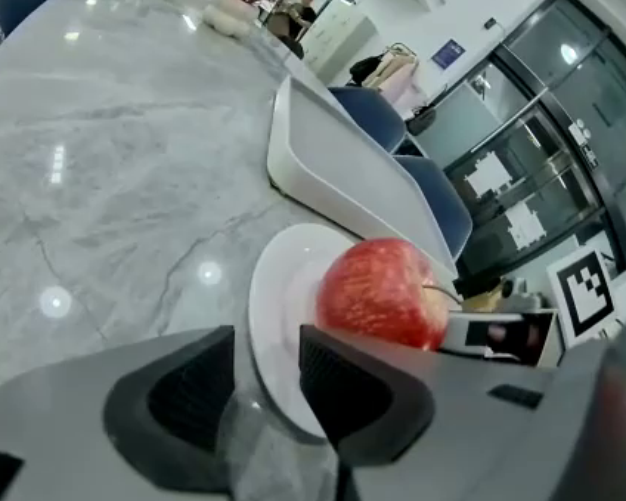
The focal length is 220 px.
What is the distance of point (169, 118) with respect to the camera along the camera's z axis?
13.9cm

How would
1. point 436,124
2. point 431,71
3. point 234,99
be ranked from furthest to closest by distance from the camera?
point 436,124 → point 431,71 → point 234,99

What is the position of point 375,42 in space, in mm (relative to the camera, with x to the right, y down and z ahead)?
(1210, -3320, 2768)

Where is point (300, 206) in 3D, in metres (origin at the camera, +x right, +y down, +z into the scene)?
(-0.011, -0.042, 0.211)

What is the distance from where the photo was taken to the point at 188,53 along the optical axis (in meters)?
0.198

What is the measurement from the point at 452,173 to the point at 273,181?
3699 millimetres

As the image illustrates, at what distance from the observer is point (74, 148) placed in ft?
0.255

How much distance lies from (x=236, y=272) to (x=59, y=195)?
11.3cm

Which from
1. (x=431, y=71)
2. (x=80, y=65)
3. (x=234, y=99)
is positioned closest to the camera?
(x=80, y=65)

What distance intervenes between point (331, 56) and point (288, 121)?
4015mm

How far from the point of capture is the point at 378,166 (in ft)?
1.377

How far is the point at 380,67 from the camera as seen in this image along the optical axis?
8.071ft

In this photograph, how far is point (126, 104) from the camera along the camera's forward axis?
4.44 inches

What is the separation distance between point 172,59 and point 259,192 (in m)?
0.210

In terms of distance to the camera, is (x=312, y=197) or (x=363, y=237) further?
(x=363, y=237)

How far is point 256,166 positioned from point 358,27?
162.55 inches

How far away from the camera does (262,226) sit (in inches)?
6.51

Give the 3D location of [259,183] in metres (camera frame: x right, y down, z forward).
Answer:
(-0.046, -0.058, 0.183)

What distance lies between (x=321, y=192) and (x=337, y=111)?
0.874 feet

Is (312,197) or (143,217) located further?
(312,197)

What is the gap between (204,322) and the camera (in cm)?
10.8

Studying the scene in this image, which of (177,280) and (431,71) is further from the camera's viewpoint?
(431,71)

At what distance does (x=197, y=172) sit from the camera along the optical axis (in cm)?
14.0
